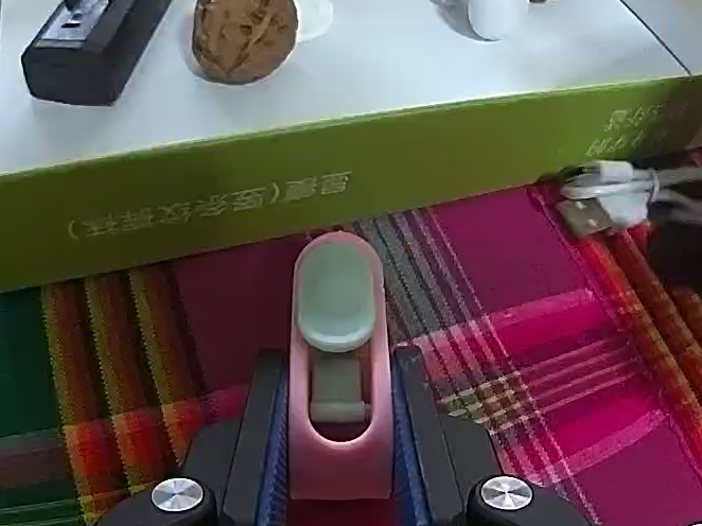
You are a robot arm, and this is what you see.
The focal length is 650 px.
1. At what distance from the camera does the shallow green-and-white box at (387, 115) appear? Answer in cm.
12.7 centimeters
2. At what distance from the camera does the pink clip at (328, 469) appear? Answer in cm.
10.2 centimeters
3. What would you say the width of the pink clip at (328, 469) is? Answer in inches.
0.7 inches
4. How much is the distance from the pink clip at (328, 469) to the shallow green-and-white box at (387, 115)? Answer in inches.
2.6 inches
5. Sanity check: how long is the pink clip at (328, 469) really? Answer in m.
0.049 meters
